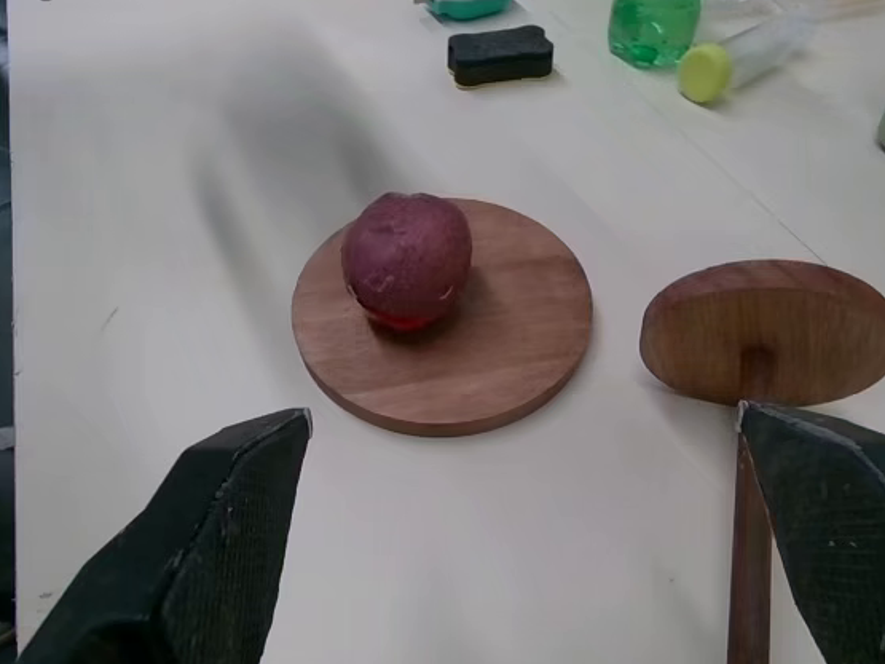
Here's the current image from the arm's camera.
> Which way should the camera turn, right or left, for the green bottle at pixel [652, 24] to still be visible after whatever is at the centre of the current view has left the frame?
Right.
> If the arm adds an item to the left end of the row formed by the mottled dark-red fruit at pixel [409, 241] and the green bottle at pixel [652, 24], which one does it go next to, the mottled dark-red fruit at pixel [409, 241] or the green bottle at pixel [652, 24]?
The mottled dark-red fruit.
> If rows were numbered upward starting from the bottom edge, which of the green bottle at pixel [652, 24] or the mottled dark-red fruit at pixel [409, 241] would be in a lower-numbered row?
The mottled dark-red fruit.
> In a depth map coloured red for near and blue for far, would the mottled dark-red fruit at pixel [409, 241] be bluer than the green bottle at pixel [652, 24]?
No.
